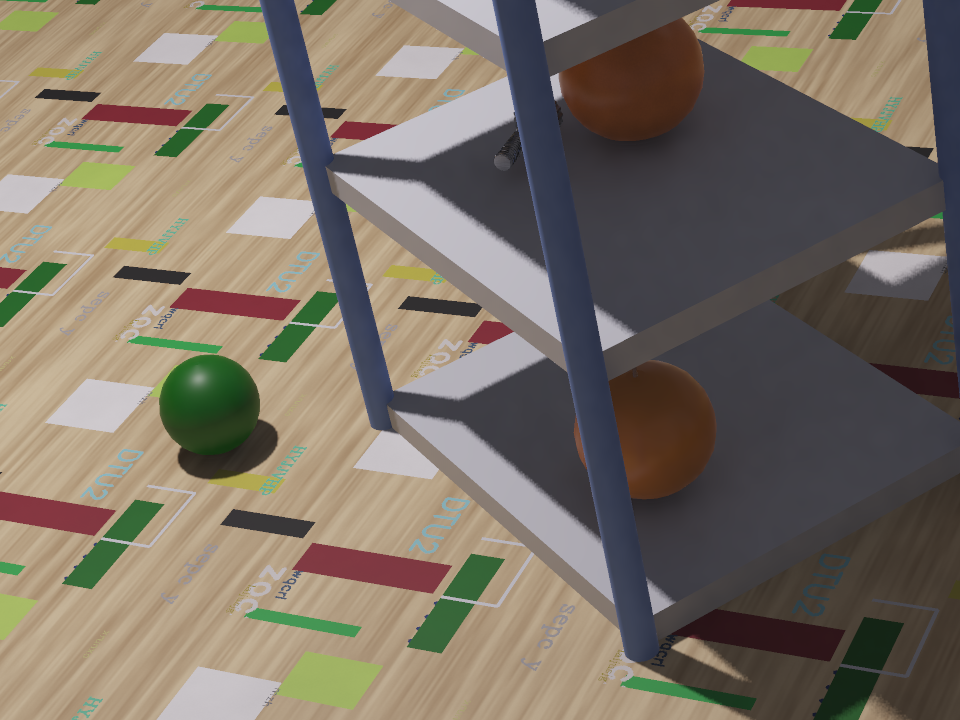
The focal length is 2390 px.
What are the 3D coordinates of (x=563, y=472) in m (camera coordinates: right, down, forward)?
(0.044, 0.059, 1.255)

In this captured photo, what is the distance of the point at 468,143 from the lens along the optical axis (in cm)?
124.6

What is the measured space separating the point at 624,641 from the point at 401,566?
15.0 centimetres

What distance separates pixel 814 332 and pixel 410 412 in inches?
8.95

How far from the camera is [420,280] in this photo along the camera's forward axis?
1473 mm

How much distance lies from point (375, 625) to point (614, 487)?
18.0cm

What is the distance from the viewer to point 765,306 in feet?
4.42

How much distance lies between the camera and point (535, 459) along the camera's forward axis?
126.9 centimetres

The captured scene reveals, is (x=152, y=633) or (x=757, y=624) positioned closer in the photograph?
(x=757, y=624)

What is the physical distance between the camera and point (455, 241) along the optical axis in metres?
1.17

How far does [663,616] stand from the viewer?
1.15 metres

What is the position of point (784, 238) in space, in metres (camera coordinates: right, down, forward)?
(0.141, -0.056, 1.112)

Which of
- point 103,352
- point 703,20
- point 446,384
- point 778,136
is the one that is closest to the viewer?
point 778,136

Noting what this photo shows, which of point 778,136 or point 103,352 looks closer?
point 778,136

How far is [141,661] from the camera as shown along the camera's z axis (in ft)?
3.99

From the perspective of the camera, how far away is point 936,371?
129.5 centimetres

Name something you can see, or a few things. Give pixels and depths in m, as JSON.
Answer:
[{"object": "ball", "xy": [209, 404], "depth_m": 1.321}]

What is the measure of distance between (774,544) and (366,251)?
0.43 m
